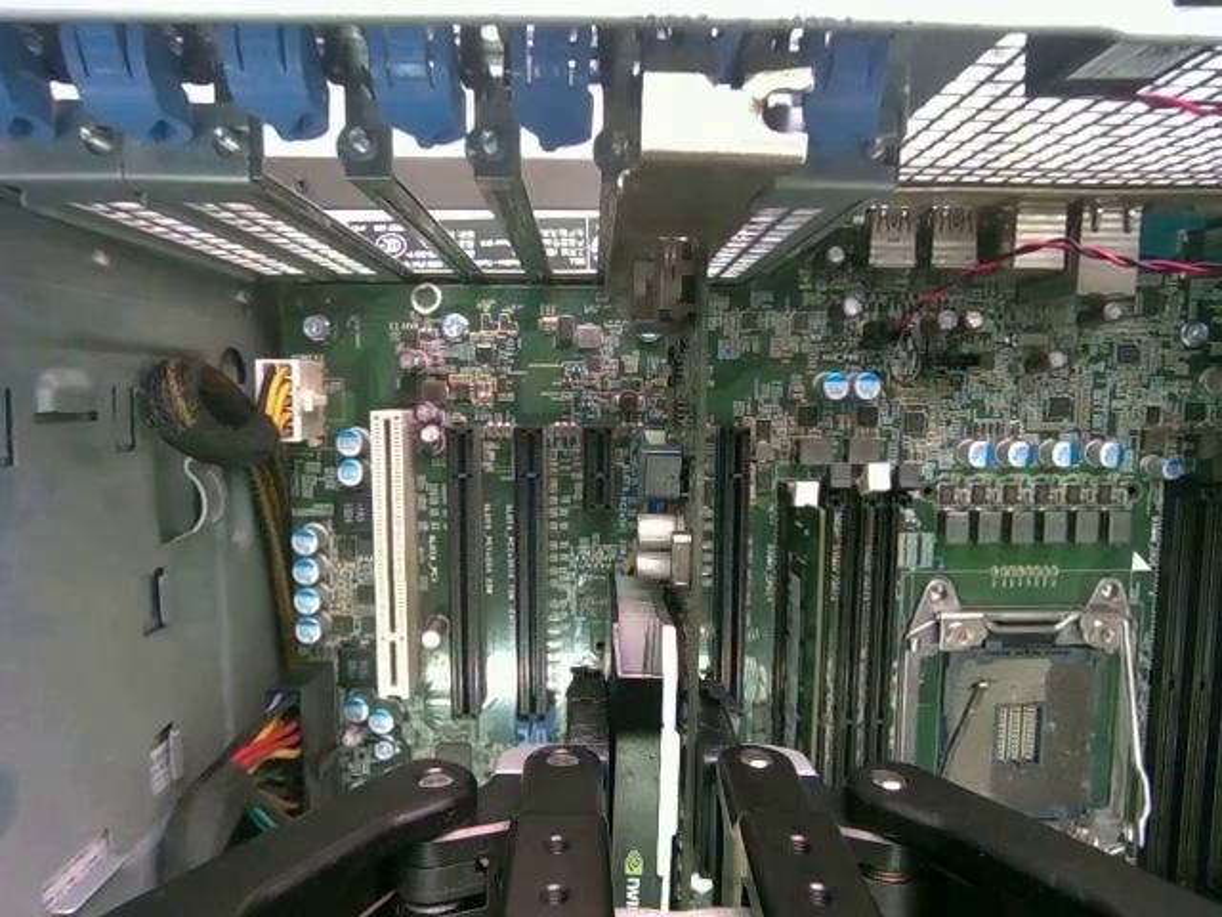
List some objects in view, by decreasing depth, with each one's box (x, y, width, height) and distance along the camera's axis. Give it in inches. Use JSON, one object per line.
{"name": "green computer motherboard", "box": [279, 260, 943, 586], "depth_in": 9.3}
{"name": "black memory slot", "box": [447, 428, 40, 290], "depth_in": 9.1}
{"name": "blue silver capacitor", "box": [1083, 437, 42, 33], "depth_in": 8.9}
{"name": "black memory slot", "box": [712, 428, 38, 279], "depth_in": 8.9}
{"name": "blue silver capacitor", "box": [1039, 439, 42, 31], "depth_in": 8.9}
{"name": "black memory slot", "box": [514, 426, 34, 290], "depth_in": 8.9}
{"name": "blue silver capacitor", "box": [292, 583, 38, 34], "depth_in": 8.9}
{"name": "blue silver capacitor", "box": [292, 556, 38, 30], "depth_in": 8.8}
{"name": "blue silver capacitor", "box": [290, 523, 40, 33], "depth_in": 8.8}
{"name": "blue silver capacitor", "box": [336, 458, 31, 29], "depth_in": 8.8}
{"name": "blue silver capacitor", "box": [334, 426, 35, 32], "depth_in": 8.8}
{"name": "blue silver capacitor", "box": [852, 371, 30, 30], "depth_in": 8.8}
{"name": "blue silver capacitor", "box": [815, 371, 37, 30], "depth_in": 8.7}
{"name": "white PCI slot", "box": [369, 409, 51, 288], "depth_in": 8.7}
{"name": "blue plastic latch", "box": [510, 25, 84, 126], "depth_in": 4.1}
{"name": "blue plastic latch", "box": [804, 32, 88, 130], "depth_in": 4.1}
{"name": "blue plastic latch", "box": [59, 25, 134, 120], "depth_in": 4.1}
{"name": "blue plastic latch", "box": [216, 25, 112, 116], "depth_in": 4.0}
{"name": "blue plastic latch", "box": [363, 27, 103, 120], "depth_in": 4.0}

